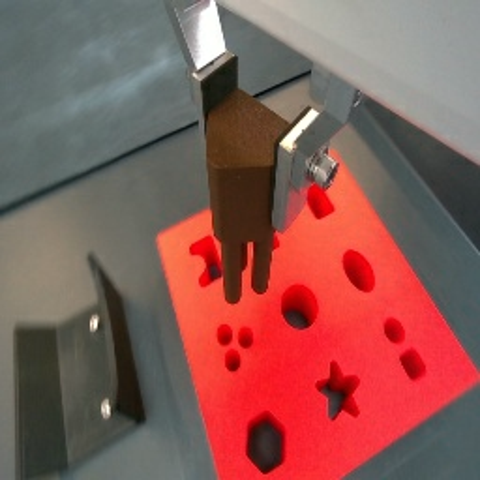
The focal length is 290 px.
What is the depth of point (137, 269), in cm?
36.9
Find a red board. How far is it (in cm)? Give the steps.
Position in the image: (370, 336)
Edges: (192, 371), (426, 292)
Apparent size = √((426 − 192)² + (371 − 292)²) = 247 px
Actual size ≈ 23.0 cm
Depth = focal length × actual size ÷ apparent size = 290 × 23.0 ÷ 247 = 27.0 cm
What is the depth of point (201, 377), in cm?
26.3
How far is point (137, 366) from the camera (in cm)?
32.0
